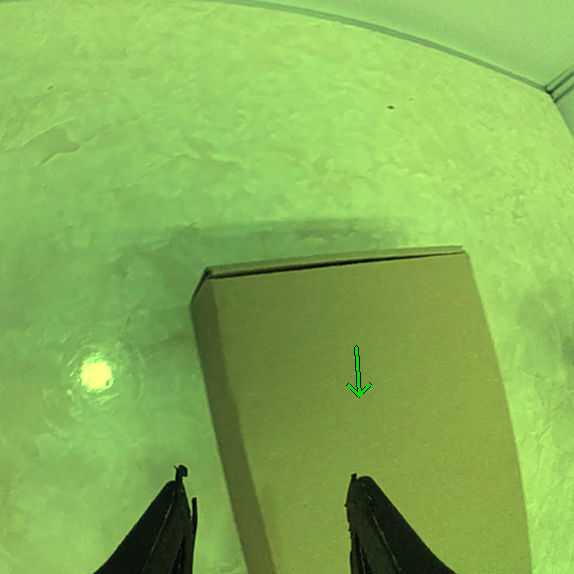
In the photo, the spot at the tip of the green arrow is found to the right of the gripper.
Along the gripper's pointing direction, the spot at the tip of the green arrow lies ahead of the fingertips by 10.3 cm.
